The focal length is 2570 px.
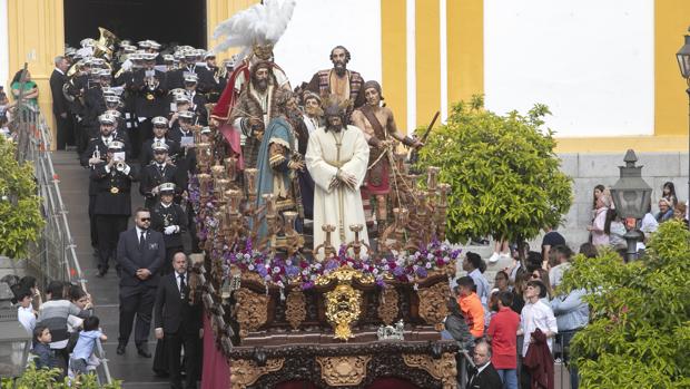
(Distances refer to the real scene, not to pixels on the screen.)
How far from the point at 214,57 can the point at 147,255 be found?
290 inches

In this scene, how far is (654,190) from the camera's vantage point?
36.7 metres

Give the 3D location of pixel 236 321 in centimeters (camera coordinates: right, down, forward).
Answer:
(-102, 119, 2402)

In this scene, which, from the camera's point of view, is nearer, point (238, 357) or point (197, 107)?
point (238, 357)

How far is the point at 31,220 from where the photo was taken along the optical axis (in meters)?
28.1

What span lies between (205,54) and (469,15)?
13.8 ft

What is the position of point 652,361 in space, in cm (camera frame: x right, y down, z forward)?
(256, 139, 2138)

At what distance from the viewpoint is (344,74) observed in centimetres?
2583

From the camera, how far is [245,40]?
25.8 metres

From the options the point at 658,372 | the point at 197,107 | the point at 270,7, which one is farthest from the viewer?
the point at 197,107

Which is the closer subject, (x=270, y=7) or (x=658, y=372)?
(x=658, y=372)

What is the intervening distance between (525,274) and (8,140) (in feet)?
20.3

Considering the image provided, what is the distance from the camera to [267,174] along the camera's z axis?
2486cm

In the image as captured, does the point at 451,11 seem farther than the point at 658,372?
Yes

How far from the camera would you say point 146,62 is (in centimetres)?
3500

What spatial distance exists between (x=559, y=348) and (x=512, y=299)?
0.71 metres

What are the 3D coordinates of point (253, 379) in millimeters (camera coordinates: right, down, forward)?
(-851, 1713, 23781)

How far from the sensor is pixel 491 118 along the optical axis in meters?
31.4

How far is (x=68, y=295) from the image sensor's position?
26.8 meters

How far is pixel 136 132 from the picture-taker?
34469 millimetres

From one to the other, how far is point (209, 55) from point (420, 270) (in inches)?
426

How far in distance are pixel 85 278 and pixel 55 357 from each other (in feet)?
14.8

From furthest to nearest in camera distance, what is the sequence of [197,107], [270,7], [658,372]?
[197,107] → [270,7] → [658,372]
